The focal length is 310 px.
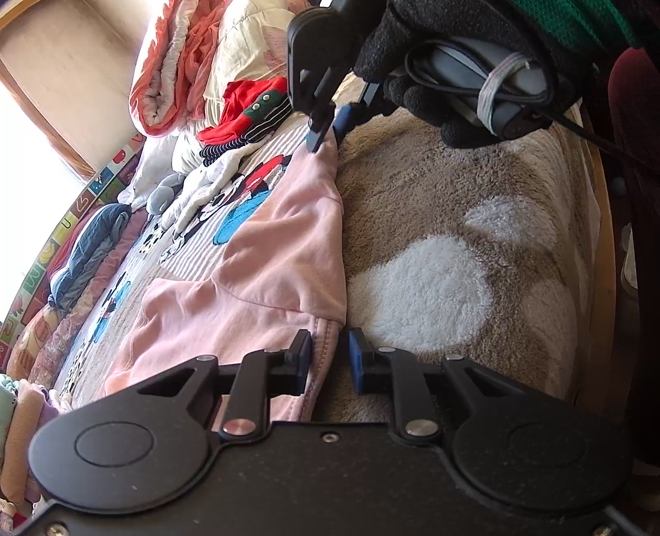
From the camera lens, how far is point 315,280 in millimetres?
168

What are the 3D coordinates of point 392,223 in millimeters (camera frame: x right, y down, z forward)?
(37, -25, 182)

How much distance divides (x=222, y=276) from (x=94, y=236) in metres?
1.275

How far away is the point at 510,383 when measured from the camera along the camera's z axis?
0.240ft

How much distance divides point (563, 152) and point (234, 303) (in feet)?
0.886

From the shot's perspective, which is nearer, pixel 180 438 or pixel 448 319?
pixel 180 438

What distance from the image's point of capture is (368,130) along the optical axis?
0.943 ft

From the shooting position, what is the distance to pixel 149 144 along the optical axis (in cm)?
116.3

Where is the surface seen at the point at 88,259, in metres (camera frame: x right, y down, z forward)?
(-1.051, -0.026, 1.022)

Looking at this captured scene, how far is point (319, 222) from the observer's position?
20.8cm

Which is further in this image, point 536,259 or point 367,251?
point 367,251

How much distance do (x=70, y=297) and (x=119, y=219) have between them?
1.364 ft

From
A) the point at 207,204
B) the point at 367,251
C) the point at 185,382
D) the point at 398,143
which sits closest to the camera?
the point at 185,382

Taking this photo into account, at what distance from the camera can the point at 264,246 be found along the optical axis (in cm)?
21.7

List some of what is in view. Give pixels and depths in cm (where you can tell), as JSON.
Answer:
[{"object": "pink garment", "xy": [264, 264]}, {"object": "cartoon blanket", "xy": [446, 215], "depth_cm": 16.0}]

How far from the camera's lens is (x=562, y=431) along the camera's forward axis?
0.157 ft

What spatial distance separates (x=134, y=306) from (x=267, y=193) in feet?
1.072

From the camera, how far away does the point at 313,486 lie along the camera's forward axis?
45 mm
